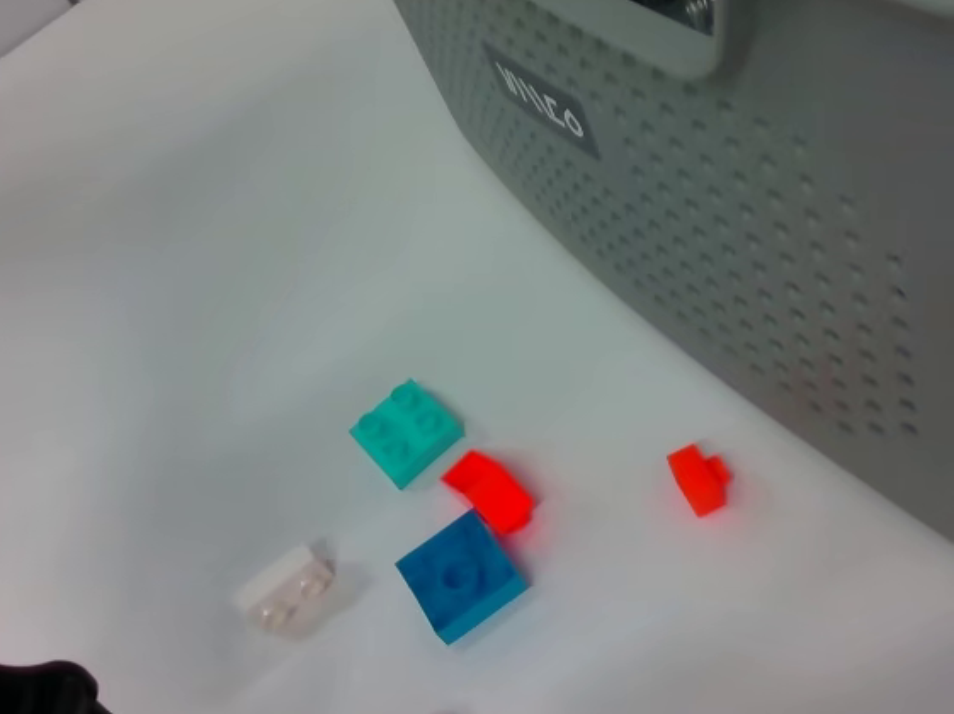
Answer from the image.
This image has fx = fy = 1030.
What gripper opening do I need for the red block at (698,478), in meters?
0.016 m
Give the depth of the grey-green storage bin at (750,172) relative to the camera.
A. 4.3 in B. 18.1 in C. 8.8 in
C
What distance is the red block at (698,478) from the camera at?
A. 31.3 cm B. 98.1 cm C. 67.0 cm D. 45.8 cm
A
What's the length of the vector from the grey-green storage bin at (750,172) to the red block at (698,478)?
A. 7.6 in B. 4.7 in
B
